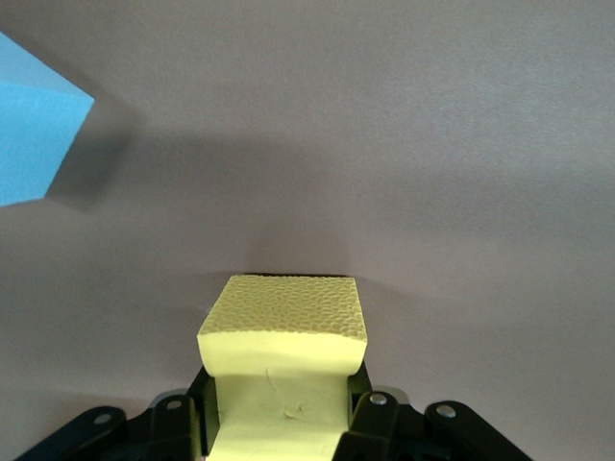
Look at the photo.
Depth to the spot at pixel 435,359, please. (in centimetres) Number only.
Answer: 20.0
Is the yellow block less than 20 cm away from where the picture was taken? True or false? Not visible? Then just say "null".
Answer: True
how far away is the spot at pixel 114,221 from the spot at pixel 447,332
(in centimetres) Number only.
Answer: 18.2
